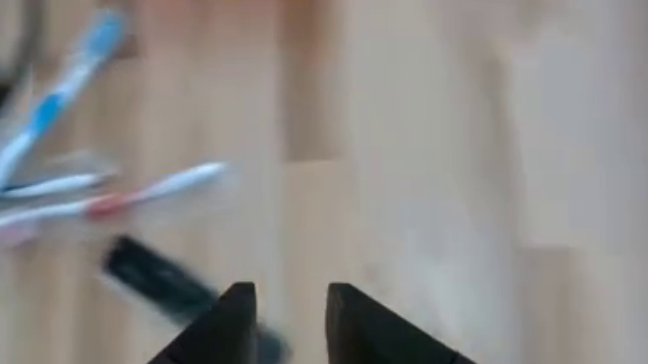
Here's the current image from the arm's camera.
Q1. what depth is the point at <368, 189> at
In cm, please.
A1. 33.4

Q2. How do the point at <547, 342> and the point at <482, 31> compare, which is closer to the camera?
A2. point at <547, 342>

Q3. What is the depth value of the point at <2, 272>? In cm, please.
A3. 33.5

